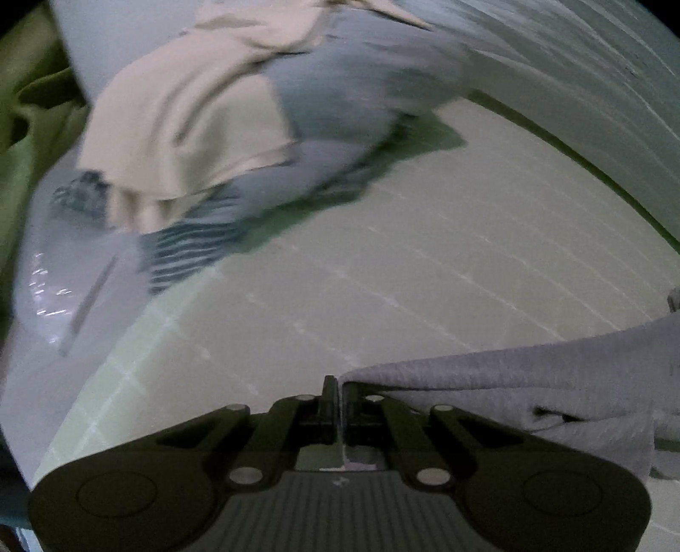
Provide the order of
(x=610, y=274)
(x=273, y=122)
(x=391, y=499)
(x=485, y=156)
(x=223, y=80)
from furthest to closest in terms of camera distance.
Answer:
1. (x=485, y=156)
2. (x=610, y=274)
3. (x=273, y=122)
4. (x=223, y=80)
5. (x=391, y=499)

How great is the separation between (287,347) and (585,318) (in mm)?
227

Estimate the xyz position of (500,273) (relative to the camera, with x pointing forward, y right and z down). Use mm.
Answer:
(212, 119, -27)

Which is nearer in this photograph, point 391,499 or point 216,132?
point 391,499

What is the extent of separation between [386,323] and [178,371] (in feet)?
0.43

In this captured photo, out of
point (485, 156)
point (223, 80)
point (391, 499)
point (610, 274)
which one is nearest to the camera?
point (391, 499)

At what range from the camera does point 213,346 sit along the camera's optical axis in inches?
7.18

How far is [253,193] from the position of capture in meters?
0.19

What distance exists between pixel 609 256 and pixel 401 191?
0.23 meters

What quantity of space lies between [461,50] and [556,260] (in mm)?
208

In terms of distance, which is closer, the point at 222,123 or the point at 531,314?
the point at 222,123

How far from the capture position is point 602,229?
246mm

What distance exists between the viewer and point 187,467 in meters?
0.06

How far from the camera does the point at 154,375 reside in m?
0.17

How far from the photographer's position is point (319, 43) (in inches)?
7.49

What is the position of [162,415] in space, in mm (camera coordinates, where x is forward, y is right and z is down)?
(161, -105, 63)

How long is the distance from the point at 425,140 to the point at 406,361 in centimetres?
23.9

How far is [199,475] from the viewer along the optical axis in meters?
0.06

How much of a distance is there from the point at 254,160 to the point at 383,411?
0.18m

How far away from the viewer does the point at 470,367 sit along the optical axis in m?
0.16

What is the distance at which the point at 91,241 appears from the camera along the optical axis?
0.670 feet

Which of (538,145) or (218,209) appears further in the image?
(538,145)

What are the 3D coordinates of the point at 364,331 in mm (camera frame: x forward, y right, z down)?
(189, 15, 13)
